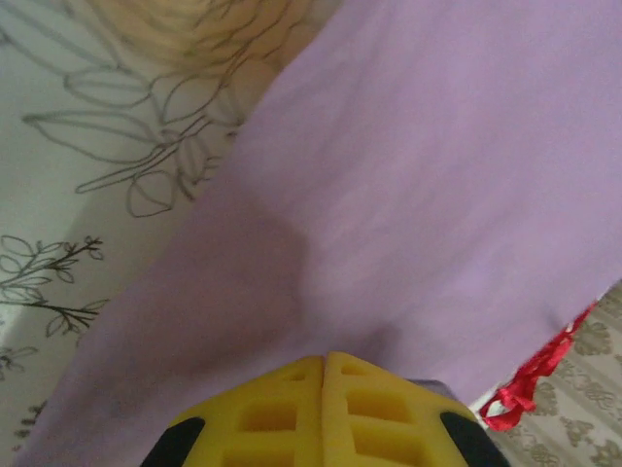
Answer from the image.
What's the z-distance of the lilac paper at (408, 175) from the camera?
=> It's about 10 centimetres away.
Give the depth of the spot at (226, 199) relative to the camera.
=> Around 8 centimetres.
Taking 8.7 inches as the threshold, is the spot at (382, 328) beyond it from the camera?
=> no
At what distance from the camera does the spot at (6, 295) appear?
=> I'd estimate 6 centimetres.
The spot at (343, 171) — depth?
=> Approximately 9 centimetres.
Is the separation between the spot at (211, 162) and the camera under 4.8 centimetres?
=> no
